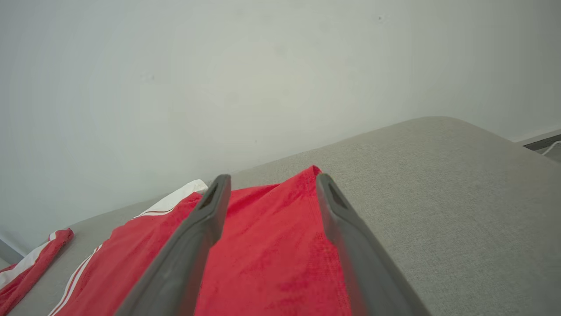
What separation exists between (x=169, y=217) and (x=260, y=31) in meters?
0.433

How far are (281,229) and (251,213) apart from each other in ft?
0.195

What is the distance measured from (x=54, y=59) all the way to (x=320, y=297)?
75.0cm

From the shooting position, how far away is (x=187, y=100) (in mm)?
554

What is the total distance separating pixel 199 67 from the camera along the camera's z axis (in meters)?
0.519

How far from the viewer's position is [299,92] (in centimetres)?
55.7

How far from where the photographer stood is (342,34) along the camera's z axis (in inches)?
19.64

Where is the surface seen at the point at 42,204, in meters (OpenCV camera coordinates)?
(-0.804, 0.162, 0.692)

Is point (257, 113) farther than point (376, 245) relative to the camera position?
Yes

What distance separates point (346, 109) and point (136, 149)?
1.968 ft

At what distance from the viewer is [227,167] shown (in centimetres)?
65.2

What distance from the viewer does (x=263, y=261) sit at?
24.9cm

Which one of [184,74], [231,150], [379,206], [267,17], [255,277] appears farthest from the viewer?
[231,150]

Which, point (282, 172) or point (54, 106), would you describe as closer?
point (282, 172)

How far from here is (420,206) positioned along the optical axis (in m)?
0.255

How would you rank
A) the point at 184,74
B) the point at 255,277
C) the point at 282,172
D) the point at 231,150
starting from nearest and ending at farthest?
the point at 255,277, the point at 282,172, the point at 184,74, the point at 231,150

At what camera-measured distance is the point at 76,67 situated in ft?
1.654

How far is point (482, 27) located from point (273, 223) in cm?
68.5

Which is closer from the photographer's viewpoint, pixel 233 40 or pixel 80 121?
pixel 233 40

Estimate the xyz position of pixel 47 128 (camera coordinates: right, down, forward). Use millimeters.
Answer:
(-646, -80, 570)

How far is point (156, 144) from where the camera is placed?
23.85 inches

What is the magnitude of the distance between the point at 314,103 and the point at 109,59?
0.512 m

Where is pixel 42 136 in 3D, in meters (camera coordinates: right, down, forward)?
(-0.674, -0.058, 0.580)
